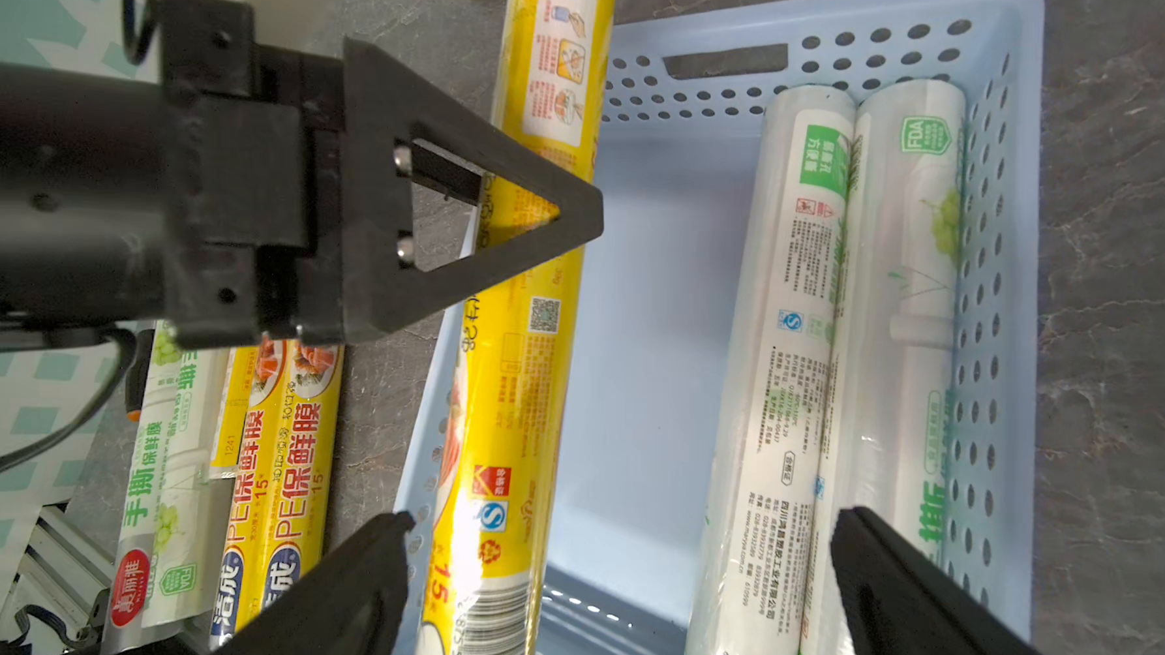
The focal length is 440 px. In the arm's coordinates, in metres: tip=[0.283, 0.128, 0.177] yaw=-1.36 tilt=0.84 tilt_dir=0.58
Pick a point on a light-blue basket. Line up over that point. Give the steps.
Light-blue basket: at (959, 30)
Spot straight below the gripper: (719, 496)
Error right in the picture ≈ 0.120 m
Error up in the picture ≈ 0.185 m
Picture right, in the arm's axes = (cos(yaw), sin(yaw)) = (cos(-1.36), sin(-1.36)) = (0.209, -0.978)
Picture up, in the arm's axes = (-sin(yaw), cos(yaw)) = (0.978, 0.209)
Move = error right × picture right + error up × picture up = 0.120 × (0.209, -0.978) + 0.185 × (0.978, 0.209) = (0.206, -0.079) m
New position = tip + move = (0.283, 0.128) + (0.206, -0.079) = (0.489, 0.049) m
Distance to move = √(0.206² + (-0.079)²) = 0.221 m
Already lined up (within 0.02 m)? 0.221 ≥ 0.02, so no
